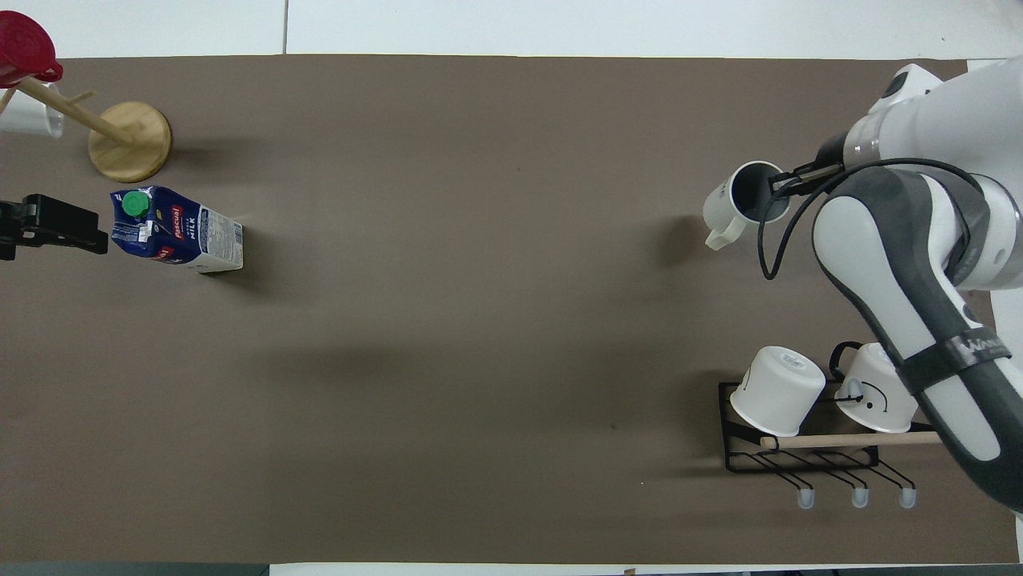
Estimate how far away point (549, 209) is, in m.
0.875
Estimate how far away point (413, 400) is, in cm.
83.9
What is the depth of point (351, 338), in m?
0.848
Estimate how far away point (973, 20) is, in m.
0.913
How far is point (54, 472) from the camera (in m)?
0.821
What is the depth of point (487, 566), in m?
0.814
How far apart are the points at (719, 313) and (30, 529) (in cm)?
108.2
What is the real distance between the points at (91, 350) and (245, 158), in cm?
38.0
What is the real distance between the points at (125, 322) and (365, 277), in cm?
37.6
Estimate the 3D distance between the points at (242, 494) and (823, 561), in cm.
86.8
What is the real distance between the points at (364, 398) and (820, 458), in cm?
69.7
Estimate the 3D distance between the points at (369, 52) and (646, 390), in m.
0.701
